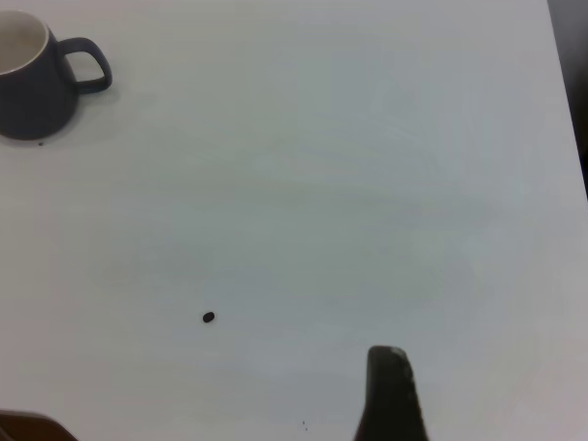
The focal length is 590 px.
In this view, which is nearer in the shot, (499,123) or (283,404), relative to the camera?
(283,404)

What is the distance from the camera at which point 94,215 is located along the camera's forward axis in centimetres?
52.4

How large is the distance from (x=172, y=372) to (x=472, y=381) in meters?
0.235

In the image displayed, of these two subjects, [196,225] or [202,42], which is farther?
[202,42]

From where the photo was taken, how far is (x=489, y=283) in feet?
1.668

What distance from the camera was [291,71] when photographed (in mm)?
615

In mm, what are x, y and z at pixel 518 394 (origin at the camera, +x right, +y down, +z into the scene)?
(175, 136, 463)

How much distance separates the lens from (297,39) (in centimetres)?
63.8

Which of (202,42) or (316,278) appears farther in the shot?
(202,42)

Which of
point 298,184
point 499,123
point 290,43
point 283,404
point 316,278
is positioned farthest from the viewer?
point 290,43

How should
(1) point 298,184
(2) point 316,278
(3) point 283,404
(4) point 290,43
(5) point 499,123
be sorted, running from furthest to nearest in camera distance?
(4) point 290,43 > (5) point 499,123 > (1) point 298,184 > (2) point 316,278 > (3) point 283,404

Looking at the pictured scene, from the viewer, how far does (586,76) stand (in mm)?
1008

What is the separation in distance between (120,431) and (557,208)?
1.380 ft

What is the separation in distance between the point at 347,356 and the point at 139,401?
0.164 metres

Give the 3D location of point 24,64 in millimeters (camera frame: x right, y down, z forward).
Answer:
(-219, -127, 485)

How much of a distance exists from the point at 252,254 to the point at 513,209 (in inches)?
9.57

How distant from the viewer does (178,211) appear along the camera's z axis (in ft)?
1.737

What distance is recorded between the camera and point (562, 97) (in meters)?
0.613

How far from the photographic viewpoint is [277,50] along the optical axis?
2.061ft

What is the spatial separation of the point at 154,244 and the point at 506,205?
320 millimetres

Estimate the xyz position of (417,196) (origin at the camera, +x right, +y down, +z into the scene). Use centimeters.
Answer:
(11.4, -2.2, 54.8)

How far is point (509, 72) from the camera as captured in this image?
627 mm

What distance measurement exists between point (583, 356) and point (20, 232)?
481 millimetres
